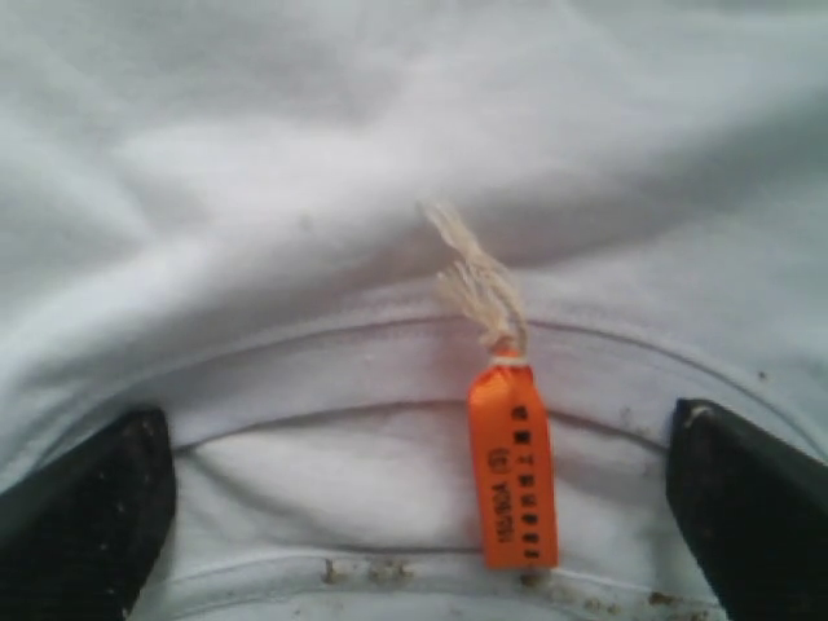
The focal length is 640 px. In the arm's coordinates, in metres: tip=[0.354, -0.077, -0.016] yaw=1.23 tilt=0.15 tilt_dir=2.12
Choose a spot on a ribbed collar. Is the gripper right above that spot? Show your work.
Ribbed collar: at (325, 390)
Going straight down, the gripper lands at: (417, 438)
Gap right in the picture ≈ -0.018 m
Gap up in the picture ≈ 0.011 m
Picture right, in the arm's axes = (cos(yaw), sin(yaw)) = (cos(1.23), sin(1.23)) = (0.334, 0.942)
Picture up, in the arm's axes = (-sin(yaw), cos(yaw)) = (-0.942, 0.334)
Move = gap right × picture right + gap up × picture up = -0.018 × (0.334, 0.942) + 0.011 × (-0.942, 0.334) = (-0.016, -0.013) m
Target = tip + move = (0.354, -0.077) + (-0.016, -0.013) = (0.338, -0.090) m
Distance to move = √((-0.016)² + (-0.013)²) = 0.021 m
Lined up (within 0.02 m)? 0.021 ≥ 0.02, so no
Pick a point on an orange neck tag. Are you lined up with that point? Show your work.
Orange neck tag: at (514, 470)
Going straight down, the gripper lands at: (417, 438)
Gap right in the picture ≈ 0.016 m
Gap up in the picture ≈ 0.000 m
Picture right, in the arm's axes = (cos(yaw), sin(yaw)) = (cos(1.23), sin(1.23)) = (0.334, 0.942)
Picture up, in the arm's axes = (-sin(yaw), cos(yaw)) = (-0.942, 0.334)
Move = gap right × picture right + gap up × picture up = 0.016 × (0.334, 0.942) + 0.000 × (-0.942, 0.334) = (0.005, 0.015) m
Target = tip + move = (0.354, -0.077) + (0.005, 0.015) = (0.359, -0.062) m
Distance to move = √(0.005² + 0.015²) = 0.016 m
Lined up (within 0.02 m)? 0.016 < 0.02, so yes
